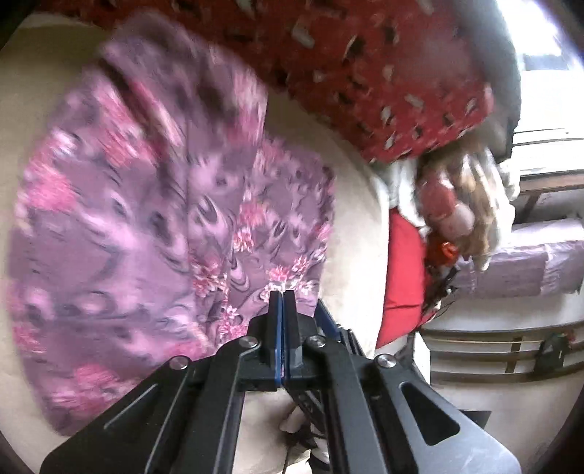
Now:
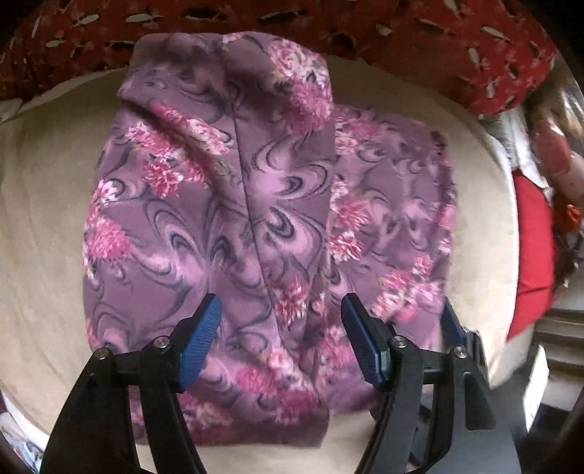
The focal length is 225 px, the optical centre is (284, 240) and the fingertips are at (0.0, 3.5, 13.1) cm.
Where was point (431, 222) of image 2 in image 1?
[309, 233]
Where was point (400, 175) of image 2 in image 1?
[291, 194]
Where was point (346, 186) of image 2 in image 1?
[251, 194]
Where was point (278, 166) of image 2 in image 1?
[211, 167]
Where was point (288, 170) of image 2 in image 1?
[218, 171]
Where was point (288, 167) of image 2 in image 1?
[218, 170]
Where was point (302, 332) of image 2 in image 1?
[210, 307]
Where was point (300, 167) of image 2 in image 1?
[227, 172]
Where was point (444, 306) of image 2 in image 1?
[317, 301]
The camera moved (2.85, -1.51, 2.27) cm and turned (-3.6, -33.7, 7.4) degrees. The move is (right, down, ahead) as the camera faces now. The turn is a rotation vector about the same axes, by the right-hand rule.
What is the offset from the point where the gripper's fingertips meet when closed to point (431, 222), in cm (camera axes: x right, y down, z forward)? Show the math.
Match in image 1: (309, 233)
Lens distortion: too large to triangulate
Depth by eye ≈ 15.5 cm
Right of the camera ≈ 11.9 cm
Down from the camera ≈ -1.5 cm
Offset = (right, down, depth) - fingertips = (11.9, -1.5, 15.5) - (0.0, 3.5, 13.1) = (11.9, -5.0, 2.4) cm
If I closed now, would that point be between the fingertips? no
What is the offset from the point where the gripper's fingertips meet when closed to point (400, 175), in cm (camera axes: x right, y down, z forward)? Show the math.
Match in image 1: (291, 194)
Lens distortion: too large to triangulate
Depth by eye ≈ 16.1 cm
Right of the camera ≈ 9.4 cm
Down from the camera ≈ -5.3 cm
Offset = (right, down, depth) - fingertips = (9.4, -5.3, 16.1) - (0.0, 3.5, 13.1) = (9.4, -8.8, 3.0) cm
If I closed now, would that point be between the fingertips? no
